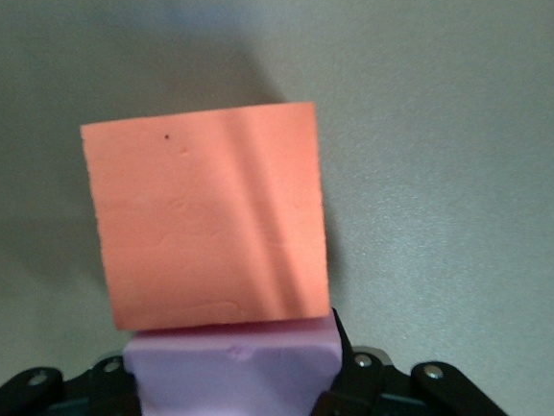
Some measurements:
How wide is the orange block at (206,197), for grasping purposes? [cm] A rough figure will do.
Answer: Looks like 6 cm.
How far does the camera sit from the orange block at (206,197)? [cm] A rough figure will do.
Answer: 10 cm from the camera.
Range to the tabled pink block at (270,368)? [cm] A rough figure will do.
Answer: About 10 cm from the camera.
